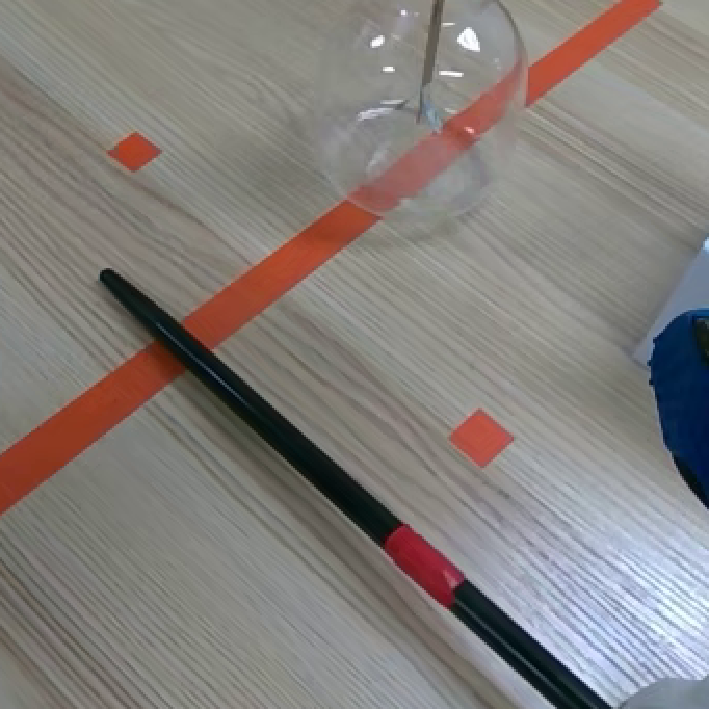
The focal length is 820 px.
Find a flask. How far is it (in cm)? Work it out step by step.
Pixel: (418, 88)
Edge pixels: (353, 4), (521, 40)
Size in pixels = √((521 − 353)² + (40 − 4)²) = 172 px
Physical size ≈ 7.3 cm
Depth = focal length × physical size / size in pixels = 820 × 7.3 / 172 = 34.8 cm
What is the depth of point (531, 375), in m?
0.346
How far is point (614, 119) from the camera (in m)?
0.447
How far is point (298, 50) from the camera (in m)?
0.450
